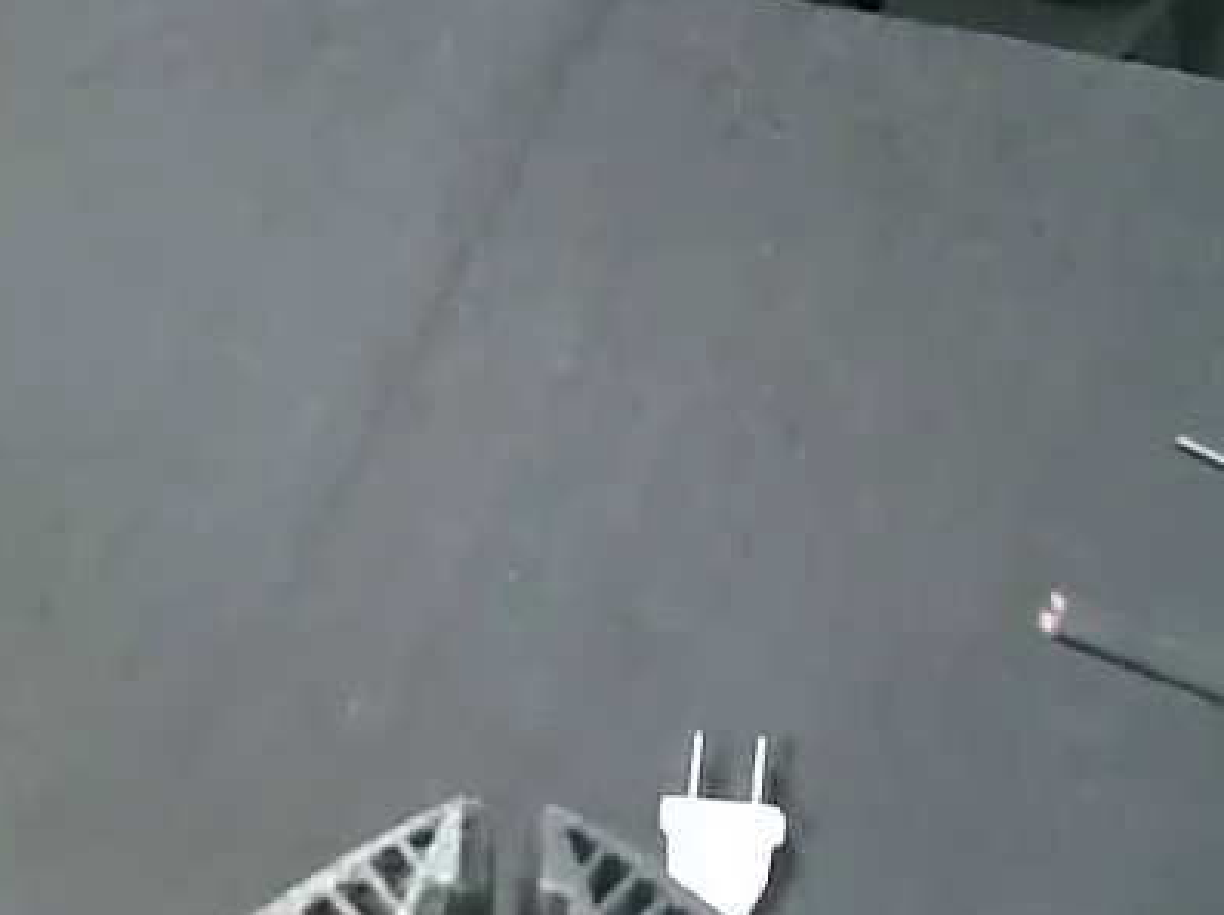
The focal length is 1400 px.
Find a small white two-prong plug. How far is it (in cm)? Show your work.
Pixel: (722, 833)
Edge pixels: (665, 797), (780, 841)
Size in the image = √((780 - 665)² + (841 - 797)²) = 123 px
Real size ≈ 2.4 cm
Depth = focal length × real size / size in the image = 1400 × 2.4 / 123 = 27.3 cm
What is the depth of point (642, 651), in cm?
28.9
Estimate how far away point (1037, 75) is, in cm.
31.1
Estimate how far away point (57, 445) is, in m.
0.337
